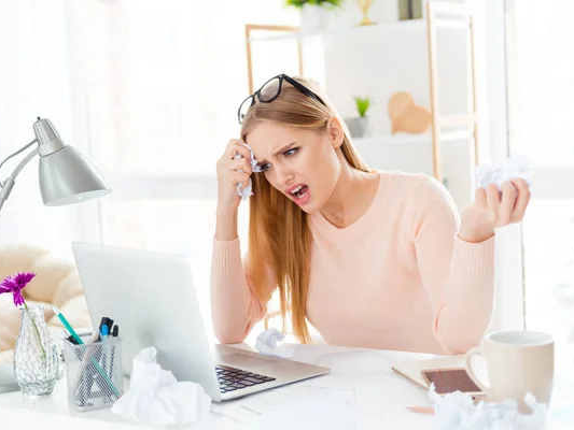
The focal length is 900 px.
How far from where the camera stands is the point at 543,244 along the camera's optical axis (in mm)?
3085

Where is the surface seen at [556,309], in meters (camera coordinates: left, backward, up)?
(-0.92, -3.10, -0.32)

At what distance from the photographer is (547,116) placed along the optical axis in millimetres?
3048

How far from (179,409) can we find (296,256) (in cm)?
76

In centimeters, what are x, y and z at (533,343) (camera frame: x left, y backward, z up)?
(-32, -119, -17)

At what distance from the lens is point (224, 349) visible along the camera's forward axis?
5.63ft

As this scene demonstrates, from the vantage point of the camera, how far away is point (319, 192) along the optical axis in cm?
189

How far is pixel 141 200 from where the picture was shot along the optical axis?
379 cm

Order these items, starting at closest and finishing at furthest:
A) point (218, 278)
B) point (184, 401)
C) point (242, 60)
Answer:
point (184, 401) < point (218, 278) < point (242, 60)

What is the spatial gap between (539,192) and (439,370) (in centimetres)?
172

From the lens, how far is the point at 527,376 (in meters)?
1.17

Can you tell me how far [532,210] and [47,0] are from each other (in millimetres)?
2027

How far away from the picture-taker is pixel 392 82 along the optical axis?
3180 millimetres

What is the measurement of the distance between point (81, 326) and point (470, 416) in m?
1.67

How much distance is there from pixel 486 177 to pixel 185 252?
2.49 metres

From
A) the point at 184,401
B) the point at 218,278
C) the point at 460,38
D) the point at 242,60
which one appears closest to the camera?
the point at 184,401

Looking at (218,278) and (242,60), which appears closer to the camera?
(218,278)

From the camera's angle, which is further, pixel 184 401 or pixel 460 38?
pixel 460 38

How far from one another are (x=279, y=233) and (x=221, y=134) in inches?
67.5

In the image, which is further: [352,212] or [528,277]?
[528,277]

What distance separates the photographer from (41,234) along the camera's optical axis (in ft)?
11.7

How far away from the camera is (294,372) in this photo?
1494mm

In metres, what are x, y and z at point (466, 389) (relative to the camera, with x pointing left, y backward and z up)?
(-0.26, -1.32, -0.25)
